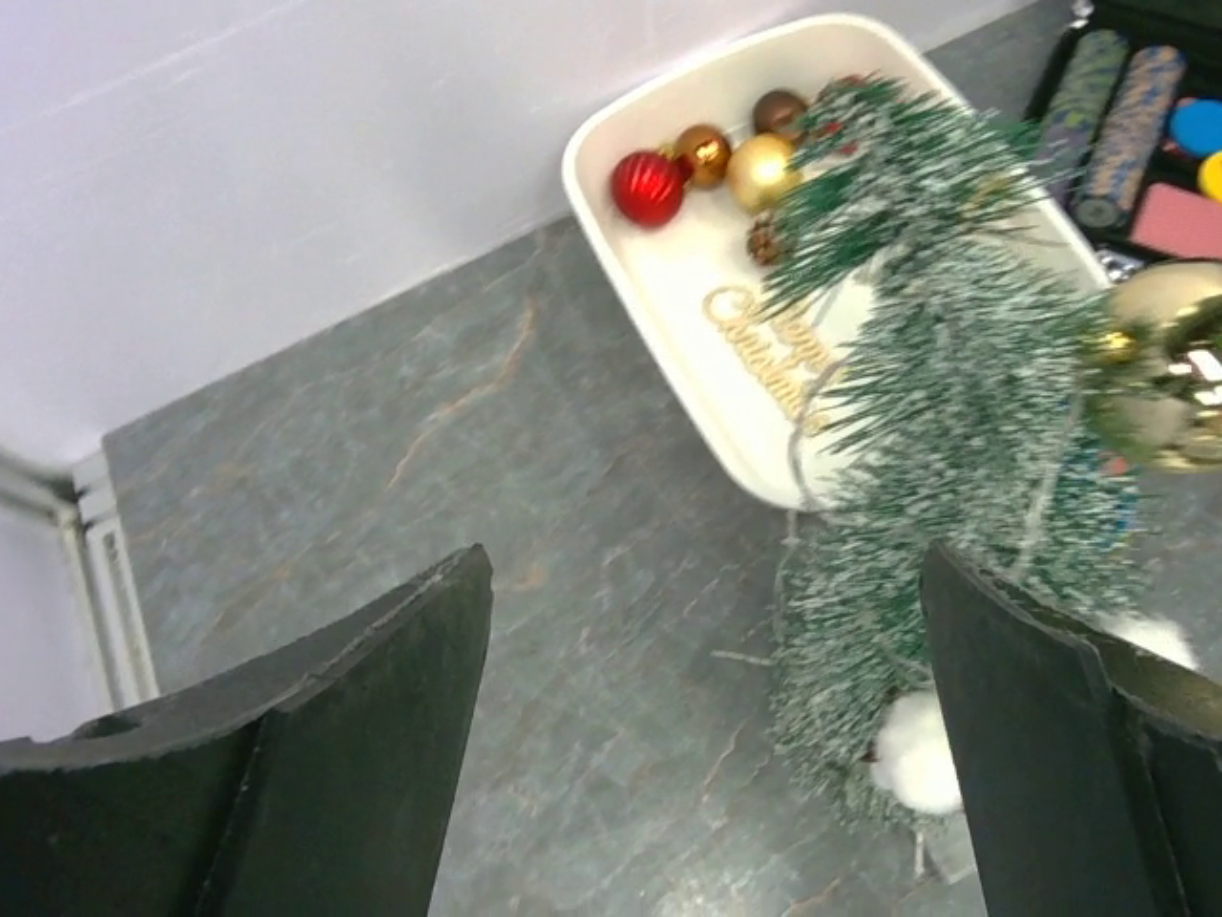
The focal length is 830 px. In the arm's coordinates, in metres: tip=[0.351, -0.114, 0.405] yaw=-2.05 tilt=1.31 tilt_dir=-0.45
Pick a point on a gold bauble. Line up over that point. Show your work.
Gold bauble: at (1207, 348)
Going straight down, the gripper lands at: (783, 754)
Error right in the image ≈ 0.118 m
Error up in the image ≈ 0.062 m
Image right, in the arm's axes = (cos(yaw), sin(yaw)) = (cos(-2.05), sin(-2.05)) = (-0.461, -0.887)
Image up, in the arm's axes = (-sin(yaw), cos(yaw)) = (0.887, -0.461)
Move = error right · image right + error up · image up = 0.118 · (-0.461, -0.887) + 0.062 · (0.887, -0.461) = (0.001, -0.133) m
New position = tip + move = (0.351, -0.114) + (0.001, -0.133) = (0.352, -0.247) m
Distance to move = √(0.001² + (-0.133)²) = 0.133 m
Lined up already (within 0.02 m)? 0.133 ≥ 0.02, so no
